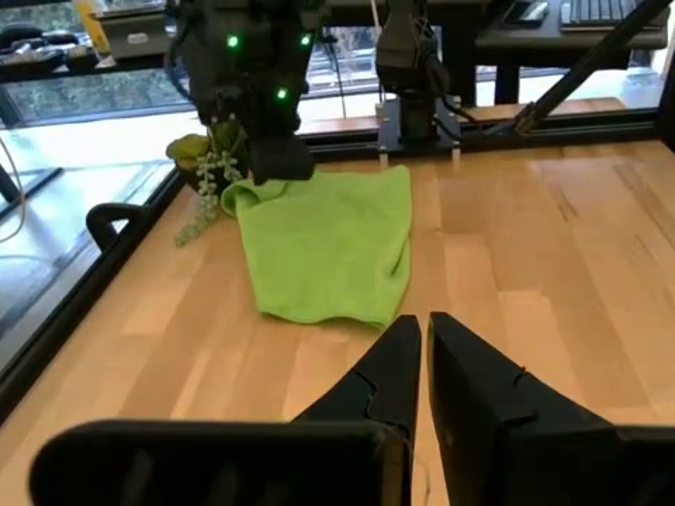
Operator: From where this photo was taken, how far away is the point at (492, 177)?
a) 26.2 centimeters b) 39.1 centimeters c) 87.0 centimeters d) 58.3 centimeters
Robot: d)
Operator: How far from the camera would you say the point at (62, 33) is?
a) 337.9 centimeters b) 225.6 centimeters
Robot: b)
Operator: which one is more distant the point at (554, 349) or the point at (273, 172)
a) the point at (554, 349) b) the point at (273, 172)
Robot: b)
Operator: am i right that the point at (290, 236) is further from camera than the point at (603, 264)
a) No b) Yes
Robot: b)
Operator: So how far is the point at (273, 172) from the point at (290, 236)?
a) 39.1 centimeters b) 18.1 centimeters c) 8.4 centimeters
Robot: c)
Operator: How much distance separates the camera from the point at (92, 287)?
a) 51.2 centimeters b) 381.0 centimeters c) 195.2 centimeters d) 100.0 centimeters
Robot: a)
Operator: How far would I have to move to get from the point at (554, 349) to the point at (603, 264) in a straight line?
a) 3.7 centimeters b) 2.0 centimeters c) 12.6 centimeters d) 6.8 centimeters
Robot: c)
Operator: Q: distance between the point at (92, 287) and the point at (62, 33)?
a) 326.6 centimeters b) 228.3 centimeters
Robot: b)
